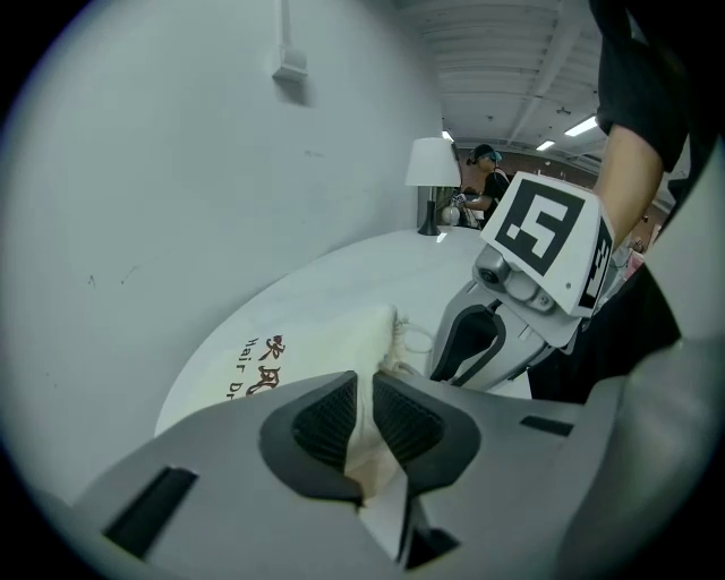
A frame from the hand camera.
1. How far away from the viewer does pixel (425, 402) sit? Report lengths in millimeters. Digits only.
66
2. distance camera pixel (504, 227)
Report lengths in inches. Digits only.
4.0
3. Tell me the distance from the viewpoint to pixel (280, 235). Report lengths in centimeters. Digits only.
40.8
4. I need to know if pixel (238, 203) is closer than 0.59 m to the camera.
Yes.
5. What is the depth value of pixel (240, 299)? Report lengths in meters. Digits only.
0.358
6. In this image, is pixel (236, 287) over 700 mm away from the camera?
No.
